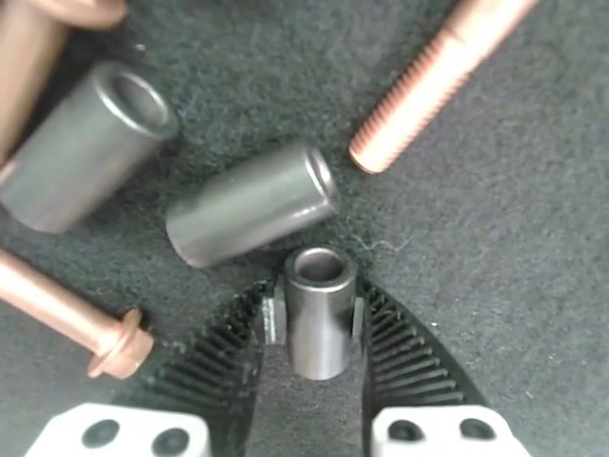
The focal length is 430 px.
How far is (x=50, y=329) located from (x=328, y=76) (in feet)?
0.38

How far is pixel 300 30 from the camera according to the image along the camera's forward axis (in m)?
0.09

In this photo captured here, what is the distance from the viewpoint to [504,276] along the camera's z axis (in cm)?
11.7

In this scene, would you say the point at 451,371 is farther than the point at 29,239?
No

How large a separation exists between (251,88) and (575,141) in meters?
0.07

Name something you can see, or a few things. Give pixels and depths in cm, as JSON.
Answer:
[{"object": "flange-headed bolt", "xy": [67, 319], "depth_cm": 11.9}]

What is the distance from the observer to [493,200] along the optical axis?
104 millimetres

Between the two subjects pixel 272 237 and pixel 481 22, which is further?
pixel 272 237

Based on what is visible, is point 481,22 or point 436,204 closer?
point 481,22

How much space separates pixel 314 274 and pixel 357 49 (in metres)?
0.06

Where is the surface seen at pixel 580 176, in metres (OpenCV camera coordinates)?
(0.065, -0.011, 0.101)

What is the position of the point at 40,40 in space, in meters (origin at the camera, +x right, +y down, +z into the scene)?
(-0.051, -0.036, 0.085)

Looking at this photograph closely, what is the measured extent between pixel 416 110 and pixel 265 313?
62mm

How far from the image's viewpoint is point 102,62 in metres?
0.09

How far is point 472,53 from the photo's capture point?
0.08 meters

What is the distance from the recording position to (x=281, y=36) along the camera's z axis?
0.09 metres

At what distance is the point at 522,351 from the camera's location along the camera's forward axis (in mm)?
135

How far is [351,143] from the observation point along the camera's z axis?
0.321 feet
